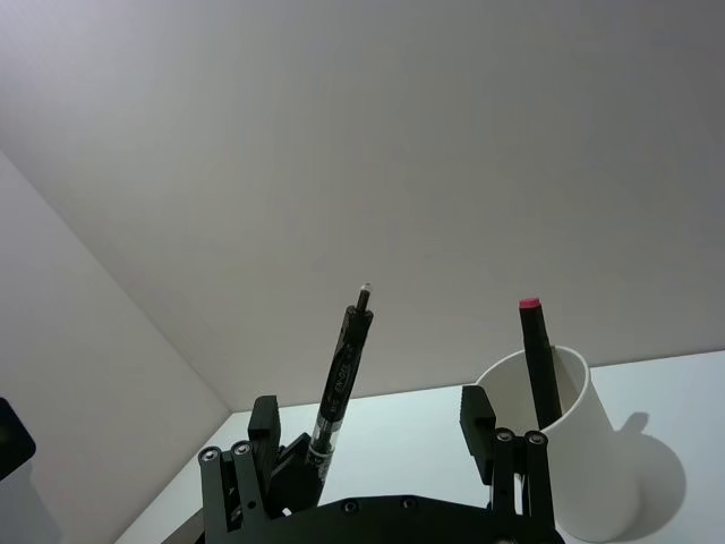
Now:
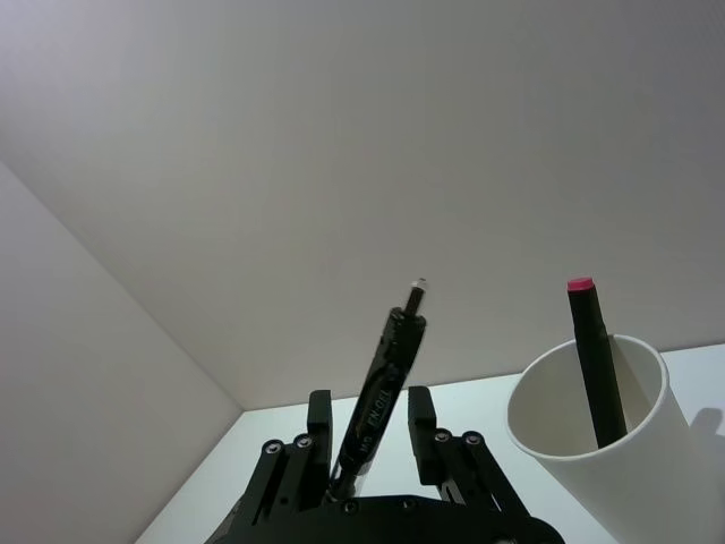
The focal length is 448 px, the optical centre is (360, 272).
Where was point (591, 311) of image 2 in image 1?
[537, 325]
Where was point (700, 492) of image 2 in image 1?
[616, 475]
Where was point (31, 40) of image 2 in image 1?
[57, 61]
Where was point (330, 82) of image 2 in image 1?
[329, 119]
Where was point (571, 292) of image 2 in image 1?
[522, 309]
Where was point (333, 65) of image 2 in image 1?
[332, 105]
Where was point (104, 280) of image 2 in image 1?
[104, 282]
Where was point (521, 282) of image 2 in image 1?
[489, 300]
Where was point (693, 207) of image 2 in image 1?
[629, 243]
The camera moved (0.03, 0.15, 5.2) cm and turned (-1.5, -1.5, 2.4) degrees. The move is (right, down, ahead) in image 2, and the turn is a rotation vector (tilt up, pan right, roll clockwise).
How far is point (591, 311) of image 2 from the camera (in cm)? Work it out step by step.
In image 1: (537, 325)
Lens distortion: small
Without the rotation = (537, 325) rotated by (1.5, 1.5, -2.4) degrees = (552, 306)
Parallax in x = 552 - 591 = -39 px
Pixels from centre = 552 - 360 = 192 px
Depth = (focal length × move right - pixels from centre × move ahead) / parallax = (448 × 0.03 - 192 × 5.2) / (-39) = (13.44 - 998.4) / (-39) = -984.96 / (-39) = 25.3 cm
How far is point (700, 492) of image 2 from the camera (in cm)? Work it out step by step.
In image 1: (616, 475)
Lens distortion: small
Without the rotation = (616, 475) rotated by (1.5, 1.5, -2.4) degrees = (637, 453)
Parallax in x = 637 - 700 = -63 px
Pixels from centre = 637 - 360 = 277 px
Depth = (focal length × move right - pixels from centre × move ahead) / parallax = (448 × 0.03 - 277 × 5.2) / (-63) = (13.44 - 1440.4) / (-63) = -1426.96 / (-63) = 22.7 cm
